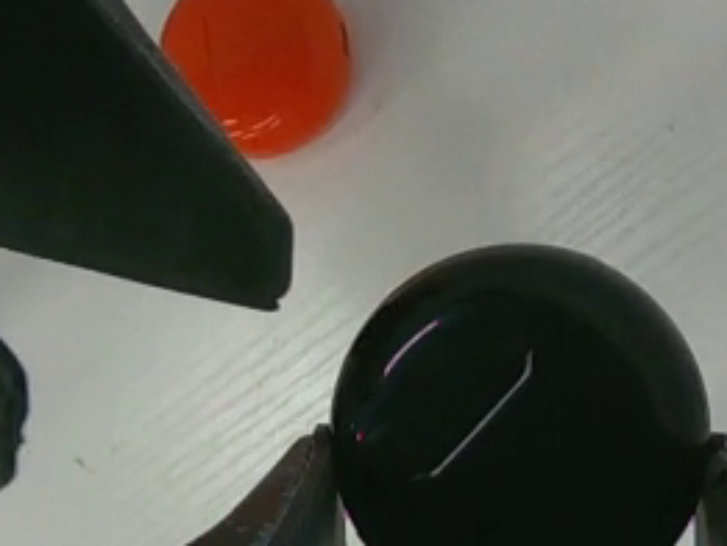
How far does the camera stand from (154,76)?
0.158 metres

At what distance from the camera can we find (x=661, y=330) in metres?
0.130

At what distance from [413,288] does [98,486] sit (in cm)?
19.1

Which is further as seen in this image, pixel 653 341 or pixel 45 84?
pixel 45 84

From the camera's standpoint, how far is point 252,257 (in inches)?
6.34

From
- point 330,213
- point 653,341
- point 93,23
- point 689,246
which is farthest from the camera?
point 330,213

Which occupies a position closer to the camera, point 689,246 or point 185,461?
point 689,246

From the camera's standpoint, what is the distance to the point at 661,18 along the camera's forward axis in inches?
10.00

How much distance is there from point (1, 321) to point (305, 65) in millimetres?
115

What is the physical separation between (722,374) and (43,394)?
182 mm

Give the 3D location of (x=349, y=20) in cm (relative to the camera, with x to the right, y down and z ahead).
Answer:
(-0.3, -6.4, 28.5)

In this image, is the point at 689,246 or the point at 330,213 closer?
the point at 689,246

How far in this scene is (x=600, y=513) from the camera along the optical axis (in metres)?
0.128

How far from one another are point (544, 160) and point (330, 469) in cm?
14.5

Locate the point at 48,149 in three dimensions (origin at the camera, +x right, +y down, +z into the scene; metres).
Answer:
(-0.044, -0.017, 0.166)

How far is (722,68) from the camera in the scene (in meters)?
0.247

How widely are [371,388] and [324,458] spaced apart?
0.034 ft

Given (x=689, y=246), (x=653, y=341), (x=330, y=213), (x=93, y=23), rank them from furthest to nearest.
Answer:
(x=330, y=213) > (x=689, y=246) > (x=93, y=23) > (x=653, y=341)

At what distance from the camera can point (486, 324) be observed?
0.130m

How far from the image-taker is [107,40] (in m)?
0.158

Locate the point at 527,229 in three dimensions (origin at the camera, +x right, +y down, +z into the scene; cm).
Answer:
(4.0, -1.0, 26.2)

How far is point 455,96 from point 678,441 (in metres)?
0.160

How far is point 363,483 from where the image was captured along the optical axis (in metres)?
0.134
